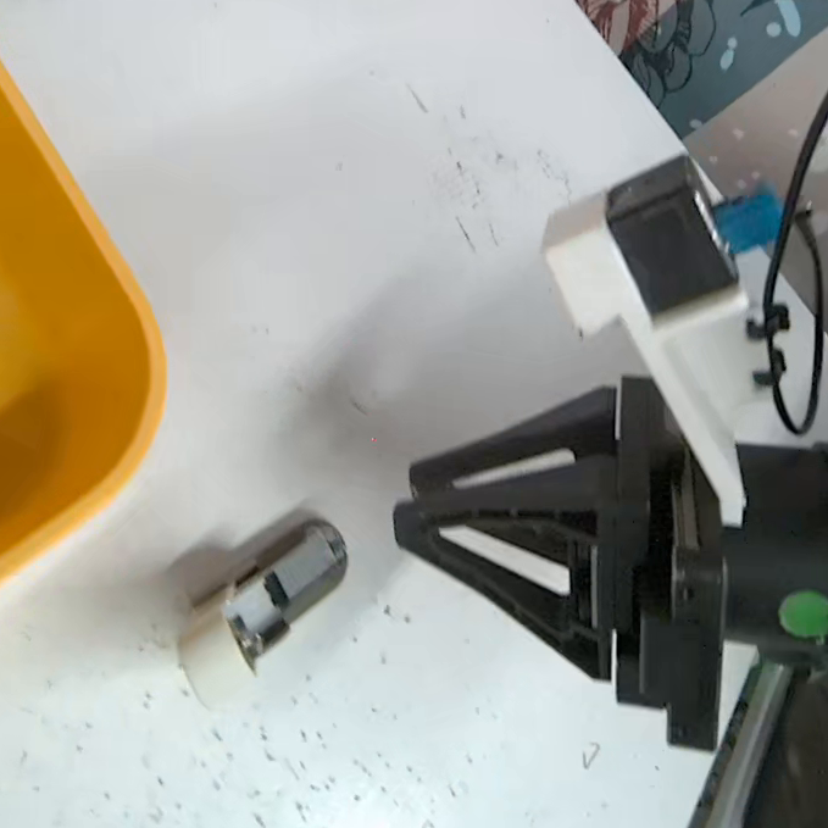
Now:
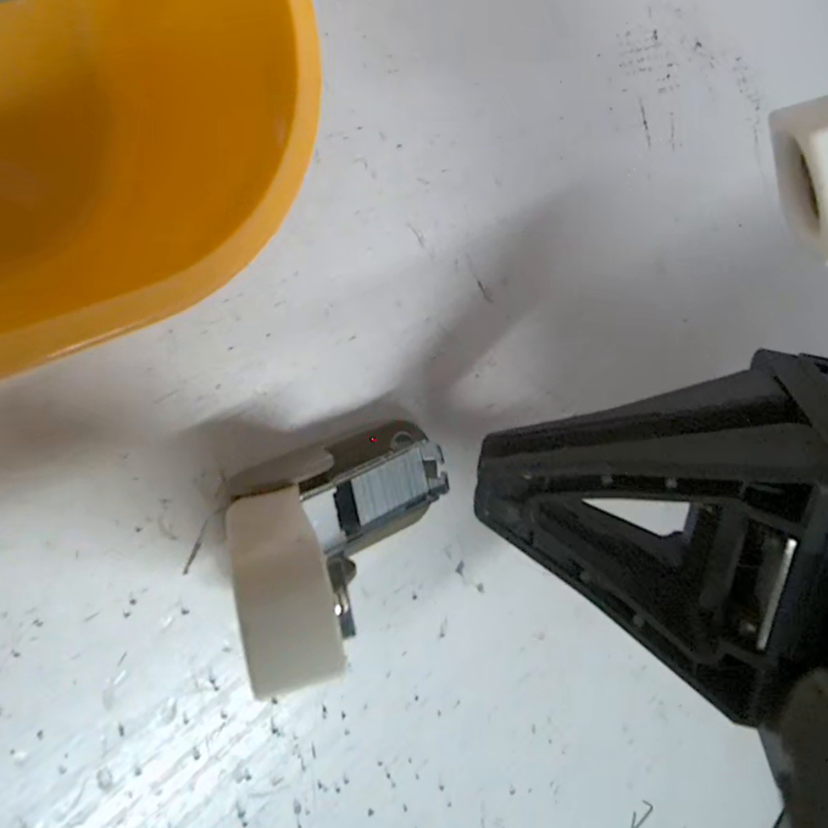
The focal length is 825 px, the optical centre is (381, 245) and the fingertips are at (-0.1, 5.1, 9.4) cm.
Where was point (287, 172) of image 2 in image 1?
[153, 399]
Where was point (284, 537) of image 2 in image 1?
[222, 616]
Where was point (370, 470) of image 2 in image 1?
[286, 559]
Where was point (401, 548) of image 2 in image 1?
[333, 606]
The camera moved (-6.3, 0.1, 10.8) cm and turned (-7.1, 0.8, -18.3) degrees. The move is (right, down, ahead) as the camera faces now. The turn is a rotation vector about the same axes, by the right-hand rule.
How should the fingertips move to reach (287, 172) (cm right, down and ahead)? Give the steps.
Match in image 1: (153, 399)
Lens distortion: small
Corrected for the turn = (153, 399) rotated by (7.1, -0.8, 18.3) degrees = (122, 217)
Shift in x = 122 - 287 = -165 px
Pixels from centre = 122 - 381 = -259 px
Depth = (focal length * move right - pixels from centre * move ahead) / shift = (825 * (-6.3) - (-259) * 10.8) / (-165) = (-5197.5 - (-2797.2)) / (-165) = -2400.3 / (-165) = 14.5 cm
Right of the camera = (x - centre x) * depth / focal length = (287 - 381) * 14.5 / 825 = -1.7 cm
Down from the camera = (y - centre y) * depth / focal length = (172 - 245) * 14.5 / 825 = -1.3 cm
From the fingertips = (right, down, depth) - fingertips = (-1.7, -1.3, 14.5) - (-0.1, 5.1, 9.4) = (-1.6, -6.4, 5.1) cm
Between the fingers? no
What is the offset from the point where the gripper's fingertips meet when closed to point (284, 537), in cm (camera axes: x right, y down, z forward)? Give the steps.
Match in image 1: (222, 616)
Lens distortion: small
Corrected for the turn = (222, 616) rotated by (7.1, -0.8, 18.3) degrees = (128, 435)
Shift in x = 128 - 284 = -156 px
Pixels from centre = 128 - 381 = -253 px
Depth = (focal length * move right - pixels from centre * move ahead) / shift = (825 * (-6.3) - (-253) * 10.8) / (-156) = (-5197.5 - (-2732.4)) / (-156) = -2465.1 / (-156) = 15.8 cm
Right of the camera: about -1.9 cm
Down from the camera: about 5.2 cm
From the fingertips = (right, down, depth) - fingertips = (-1.9, 5.2, 15.8) - (-0.1, 5.1, 9.4) = (-1.8, 0.1, 6.4) cm
Between the fingers? no
